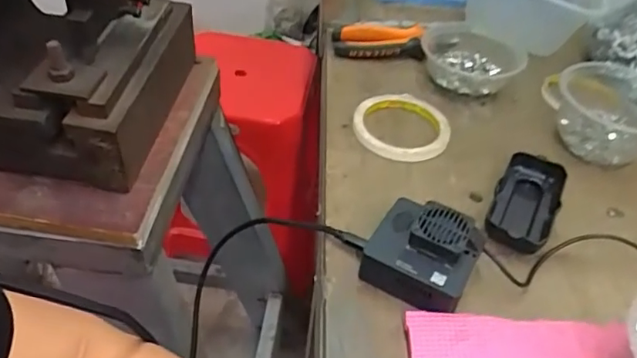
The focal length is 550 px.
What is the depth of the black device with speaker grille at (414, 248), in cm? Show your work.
Edge pixels: (371, 236), (468, 280)
Actual size ≈ 8.2 cm
Size in pixels = √((468 − 371)² + (280 − 236)²) = 107 px
Distance from the camera = focal length × actual size ÷ size in pixels = 550 × 8.2 ÷ 107 = 42.1 cm
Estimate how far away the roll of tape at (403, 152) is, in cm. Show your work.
Edge pixels: (352, 127), (450, 127)
Actual size ≈ 10.1 cm
Size in pixels = 450 − 352 = 98 px
Distance from the camera = focal length × actual size ÷ size in pixels = 550 × 10.1 ÷ 98 = 56.7 cm
